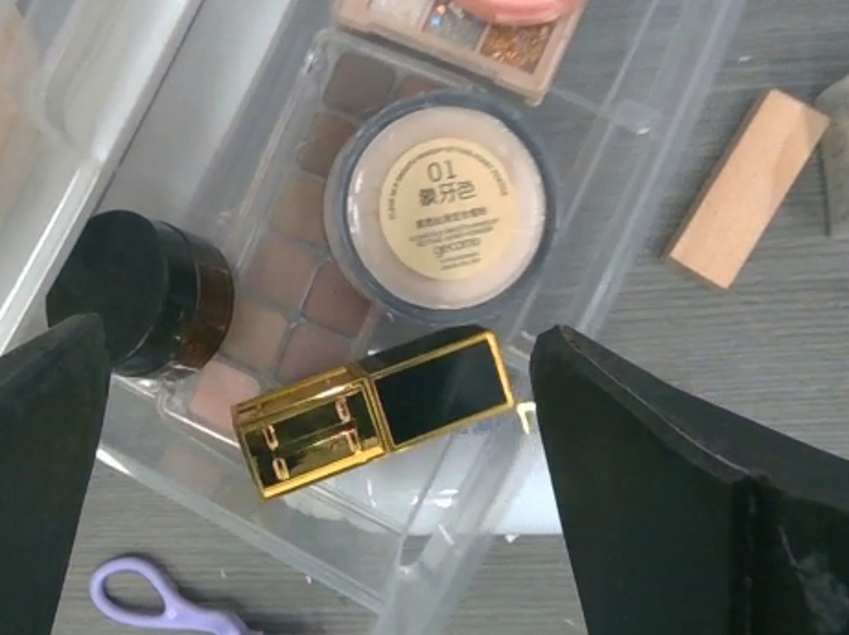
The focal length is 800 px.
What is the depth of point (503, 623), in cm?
30.0
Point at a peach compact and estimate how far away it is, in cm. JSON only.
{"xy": [441, 186], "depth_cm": 20.8}
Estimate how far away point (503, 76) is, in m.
0.24
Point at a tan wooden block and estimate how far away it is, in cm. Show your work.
Location: (748, 186)
Endpoints: (694, 273), (801, 99)
Span in the image = √((801 - 694)² + (273 - 99)²) = 204 px
Physical span ≈ 7.6 cm
Distance = focal length · physical span / span in the image = 800 · 7.6 / 204 = 29.8 cm
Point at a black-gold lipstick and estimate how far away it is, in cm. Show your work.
Location: (374, 409)
Endpoints: (244, 456), (503, 360)
Span in the image = √((503 - 244)² + (456 - 360)²) = 276 px
Physical span ≈ 7.3 cm
Distance = focal length · physical span / span in the image = 800 · 7.3 / 276 = 21.2 cm
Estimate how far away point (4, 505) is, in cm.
10.3
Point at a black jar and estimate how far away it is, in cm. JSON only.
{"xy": [137, 289], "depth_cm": 21.5}
